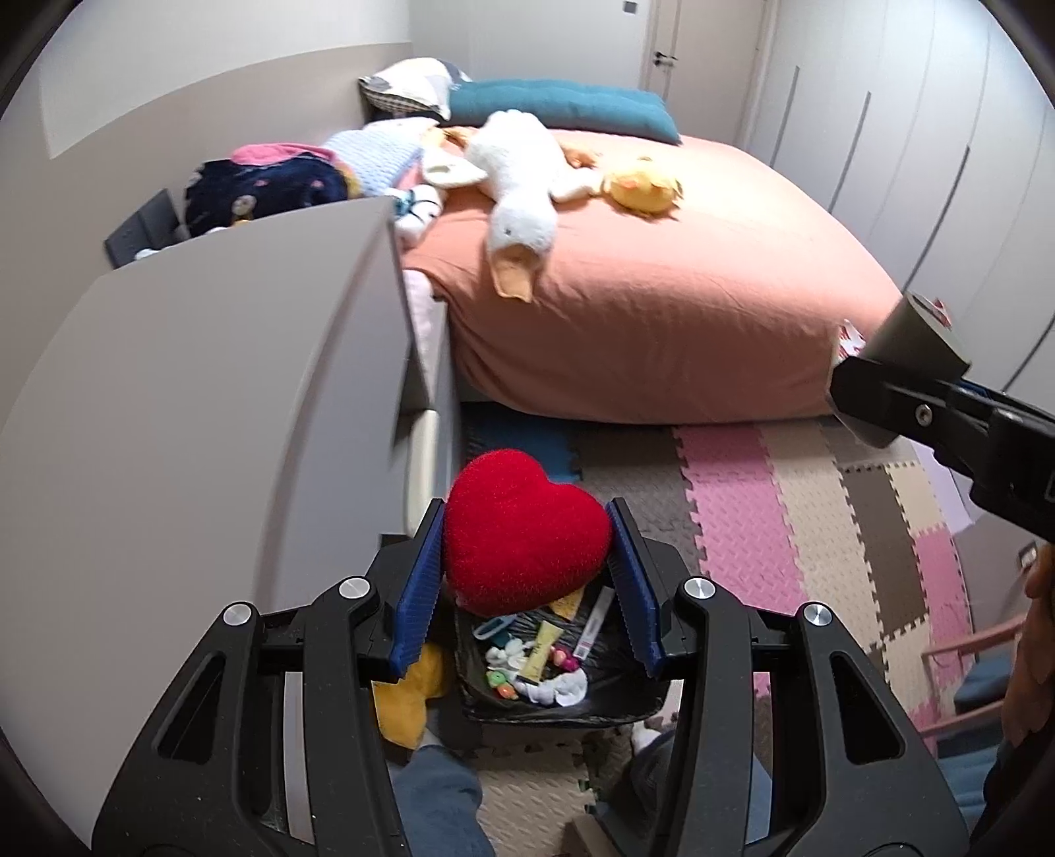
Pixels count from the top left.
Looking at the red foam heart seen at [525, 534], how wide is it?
4.3 cm
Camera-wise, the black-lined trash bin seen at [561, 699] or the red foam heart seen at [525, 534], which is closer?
the red foam heart
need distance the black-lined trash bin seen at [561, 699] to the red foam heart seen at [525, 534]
75.6 cm
